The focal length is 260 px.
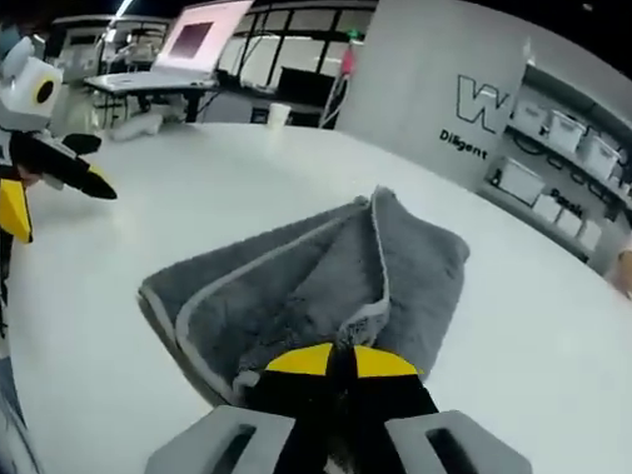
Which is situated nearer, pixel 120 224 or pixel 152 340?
pixel 152 340

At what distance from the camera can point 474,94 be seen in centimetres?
198.8

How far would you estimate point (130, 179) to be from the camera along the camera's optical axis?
0.313 metres

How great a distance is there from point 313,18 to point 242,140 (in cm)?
411.6

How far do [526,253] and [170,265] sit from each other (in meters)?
0.700

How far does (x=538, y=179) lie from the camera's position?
158.2 centimetres

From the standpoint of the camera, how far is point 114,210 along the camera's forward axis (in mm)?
243

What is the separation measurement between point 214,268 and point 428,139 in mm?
2727

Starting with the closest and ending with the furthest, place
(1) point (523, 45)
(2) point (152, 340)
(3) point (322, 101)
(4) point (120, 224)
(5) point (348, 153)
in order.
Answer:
(2) point (152, 340) < (4) point (120, 224) < (5) point (348, 153) < (1) point (523, 45) < (3) point (322, 101)

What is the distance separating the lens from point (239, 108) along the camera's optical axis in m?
2.042

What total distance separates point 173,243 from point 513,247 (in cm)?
67.2

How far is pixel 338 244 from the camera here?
26.9cm

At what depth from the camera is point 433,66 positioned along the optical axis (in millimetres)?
2108

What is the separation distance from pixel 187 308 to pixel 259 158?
42.7cm

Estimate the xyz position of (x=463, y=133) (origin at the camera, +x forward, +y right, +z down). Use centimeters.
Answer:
(218.6, 145.2, -102.3)

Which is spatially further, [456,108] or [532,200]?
[456,108]

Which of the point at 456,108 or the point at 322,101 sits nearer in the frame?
the point at 456,108

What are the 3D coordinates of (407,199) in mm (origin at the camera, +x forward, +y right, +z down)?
(555, 200, -82)

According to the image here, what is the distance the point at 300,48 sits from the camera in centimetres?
346.5

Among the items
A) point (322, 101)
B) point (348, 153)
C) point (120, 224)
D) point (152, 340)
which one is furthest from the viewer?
point (322, 101)

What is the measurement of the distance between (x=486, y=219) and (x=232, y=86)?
2.793 metres

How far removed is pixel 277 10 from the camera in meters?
3.457

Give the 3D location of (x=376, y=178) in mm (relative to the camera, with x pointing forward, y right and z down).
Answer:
(634, 148, -145)
